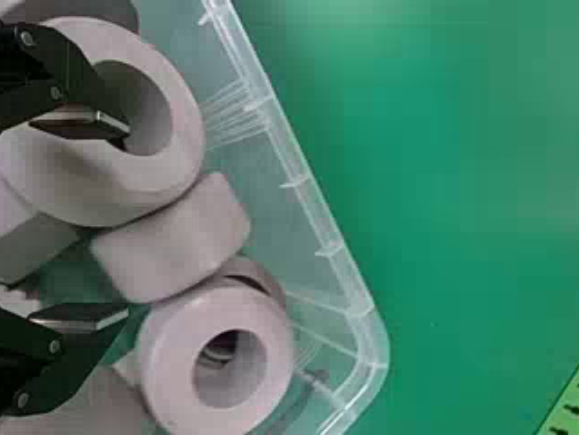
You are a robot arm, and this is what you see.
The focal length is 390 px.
Find the depth of the green worktop at (478, 182). Measure in cm. Tell me briefly.
Looks like 52.1 centimetres.
The spot at pixel (221, 87) — depth? Measure in cm. Tell me briefly.
22.1 centimetres, roughly.
13 centimetres: is the spot at pixel (362, 316) farther than that from the camera? Write 1 for yes and 0 for no.
1
